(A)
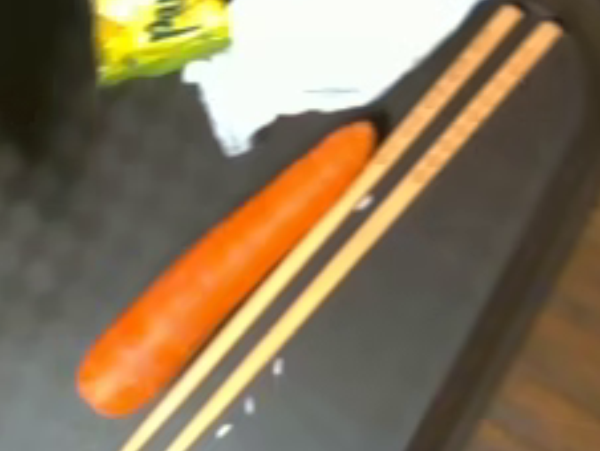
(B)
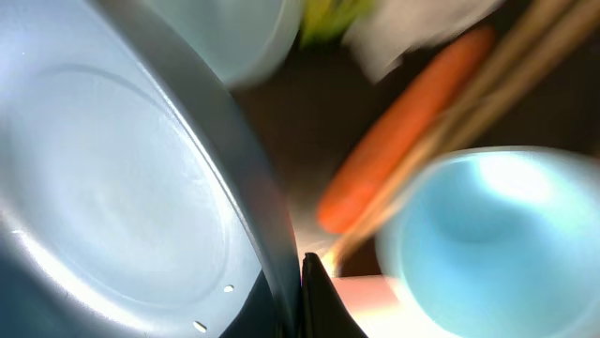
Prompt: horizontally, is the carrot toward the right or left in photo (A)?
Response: left

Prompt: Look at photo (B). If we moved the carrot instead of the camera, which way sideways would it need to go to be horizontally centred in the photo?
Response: left

